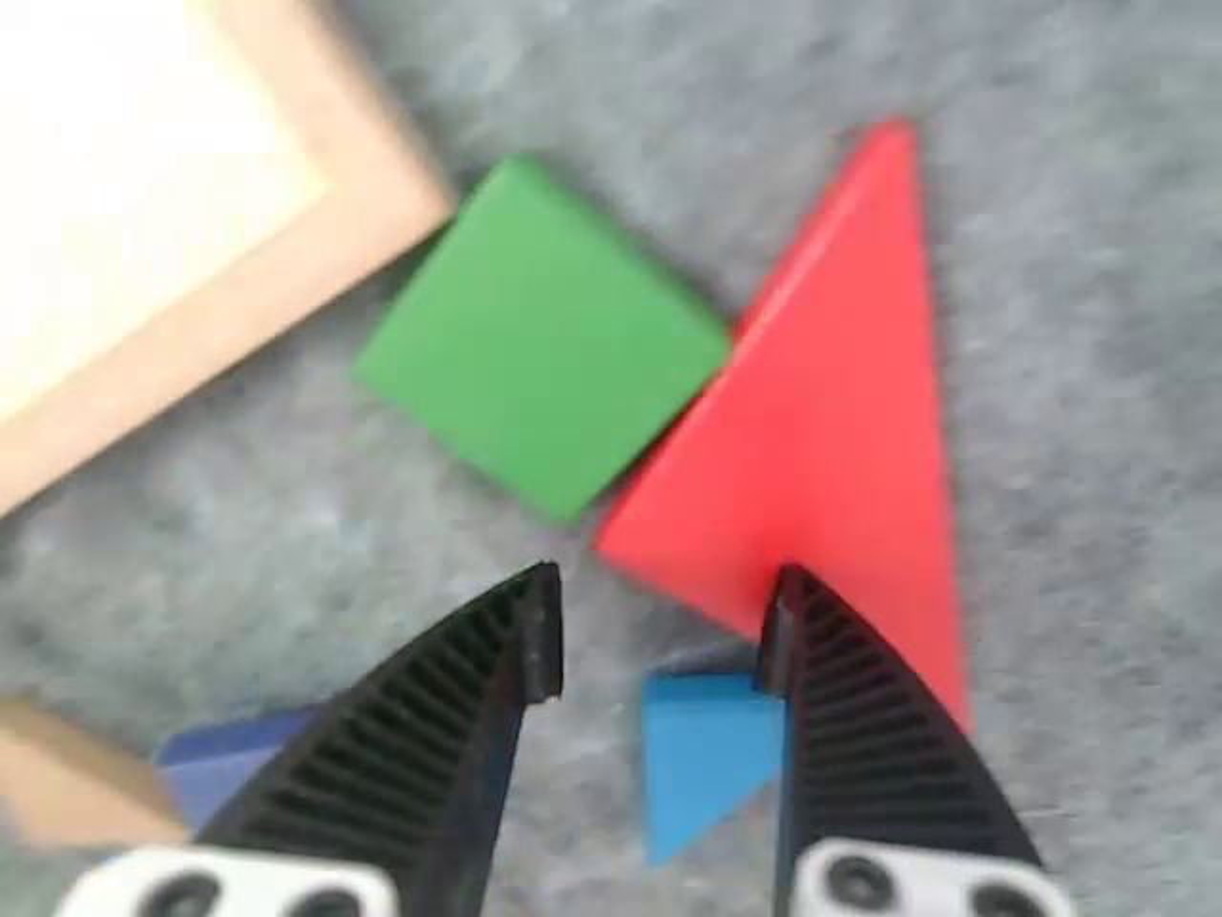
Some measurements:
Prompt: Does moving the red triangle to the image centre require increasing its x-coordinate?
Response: No.

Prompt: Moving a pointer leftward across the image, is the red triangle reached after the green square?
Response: No.

